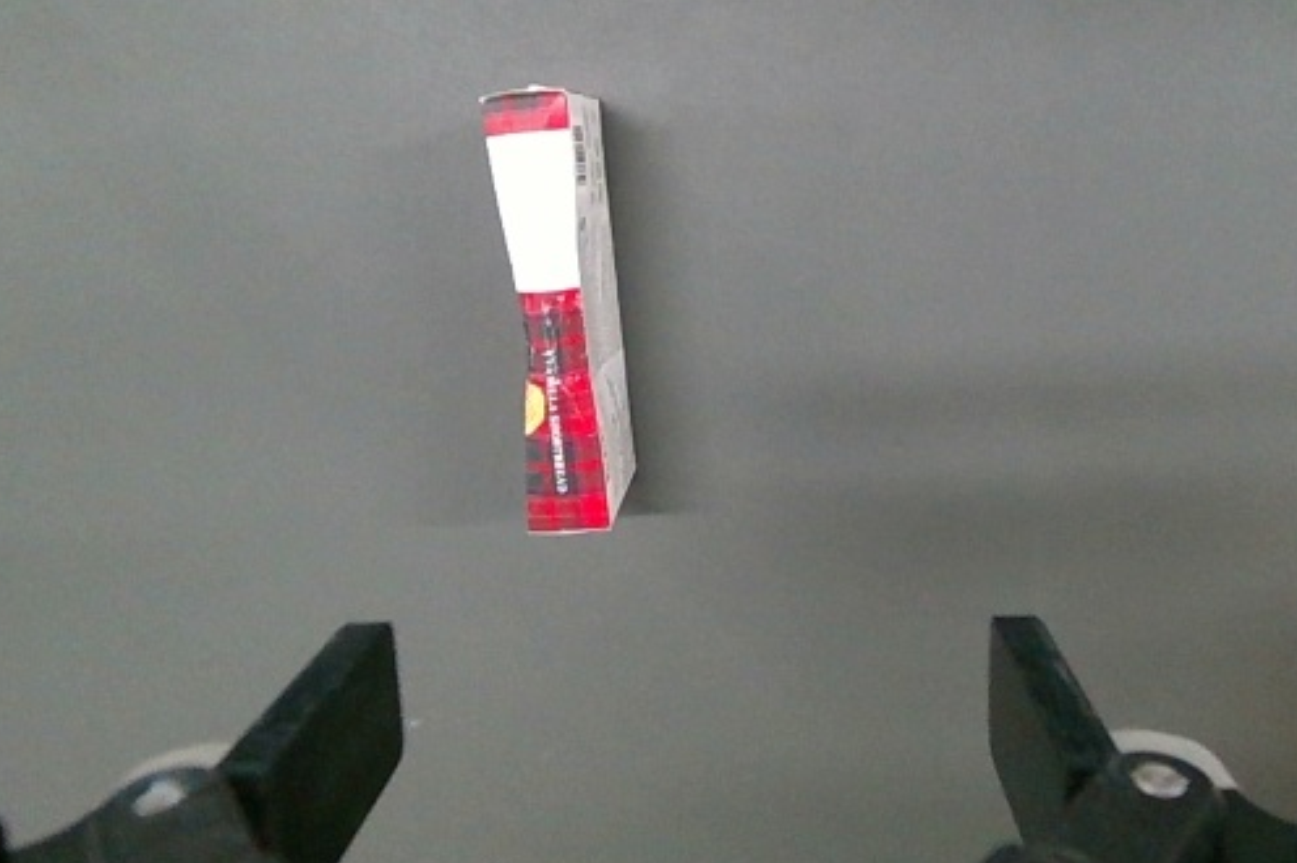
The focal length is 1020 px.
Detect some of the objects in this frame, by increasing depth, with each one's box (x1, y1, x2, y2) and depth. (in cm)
1. red and white box: [481, 86, 635, 533], 43.8 cm
2. white plastic object: [1111, 730, 1239, 790], 57.4 cm
3. white plastic object: [115, 743, 233, 790], 61.2 cm

